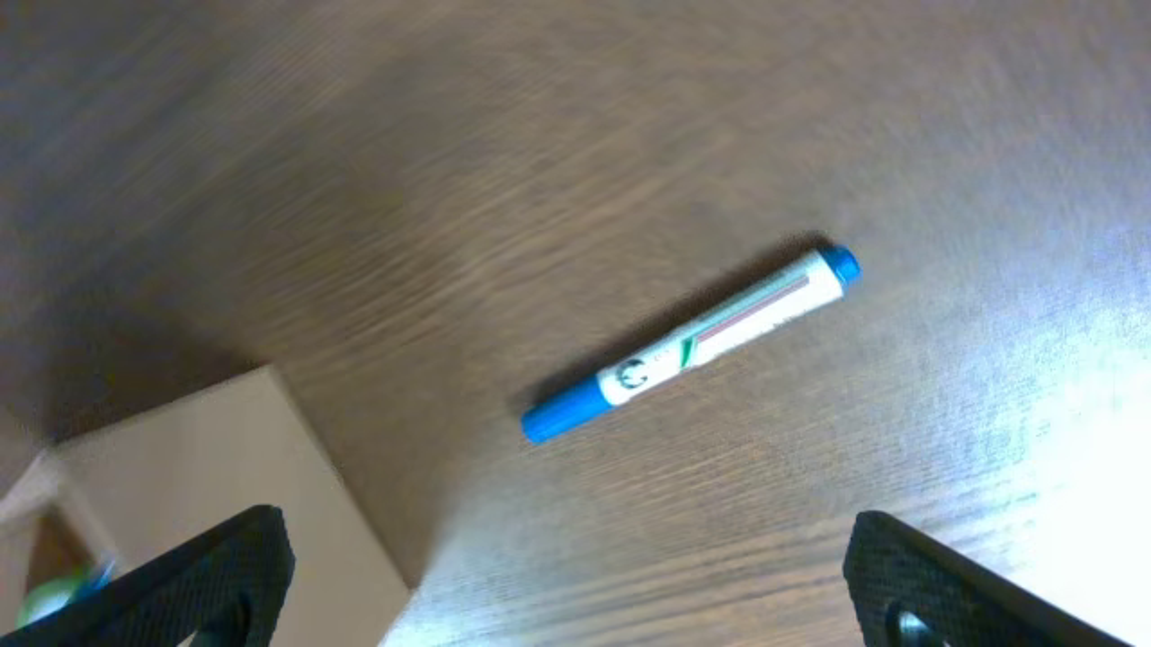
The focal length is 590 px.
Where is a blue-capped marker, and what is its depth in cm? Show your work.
Location: (810, 284)
Edges: (524, 425), (854, 260)
Apparent size = sqrt((854 - 524)^2 + (425 - 260)^2) = 369 px
True size: about 13.8 cm
Distance from the camera = focal length * true size / apparent size = 590 * 13.8 / 369 = 22.1 cm
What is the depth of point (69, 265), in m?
0.289
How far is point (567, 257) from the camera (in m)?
0.233
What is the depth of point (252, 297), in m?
0.269
